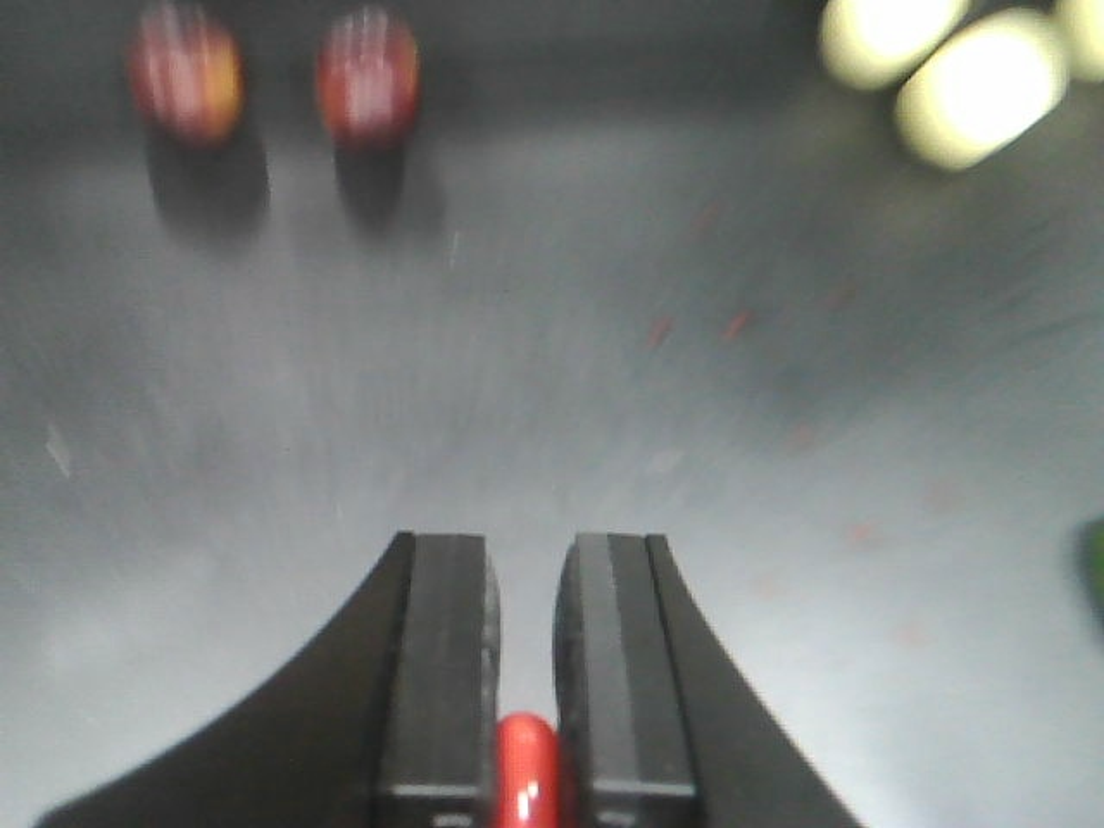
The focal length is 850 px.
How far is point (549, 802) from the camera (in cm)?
8.2
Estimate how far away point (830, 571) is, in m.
0.44
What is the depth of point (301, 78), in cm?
58.3
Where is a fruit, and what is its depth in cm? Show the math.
Location: (366, 78)
Edges: (316, 77), (418, 77)
Apparent span = 418 - 316 = 102 px
True span: about 6.2 cm
Distance = focal length * true span / apparent span = 850 * 6.2 / 102 = 51.7 cm
